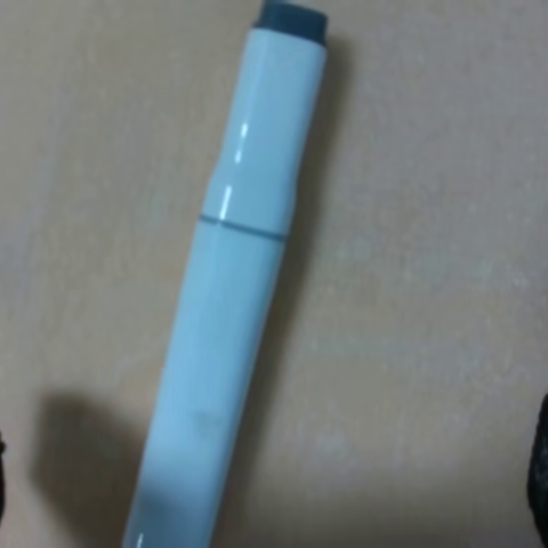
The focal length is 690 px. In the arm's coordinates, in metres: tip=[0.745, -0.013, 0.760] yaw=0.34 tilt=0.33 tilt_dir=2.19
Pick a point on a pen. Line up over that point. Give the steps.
Pen: pixel (227, 297)
Where the gripper would land: (264, 439)
Offset right in the picture ~ -0.005 m
Offset up in the picture ~ 0.028 m
Picture right, in the arm's axes = (cos(yaw), sin(yaw)) = (cos(0.34), sin(0.34)) = (0.943, 0.333)
Picture up, in the arm's axes = (-sin(yaw), cos(yaw)) = (-0.333, 0.943)
Move = offset right * picture right + offset up * picture up = -0.005 * (0.943, 0.333) + 0.028 * (-0.333, 0.943) = (-0.014, 0.025) m
New position = tip + move = (0.745, -0.013) + (-0.014, 0.025) = (0.731, 0.012) m
Length of the move = sqrt((-0.014)**2 + 0.025**2) = 0.029 m
Already lined up (within 0.02 m)? 0.029 >= 0.02, so no
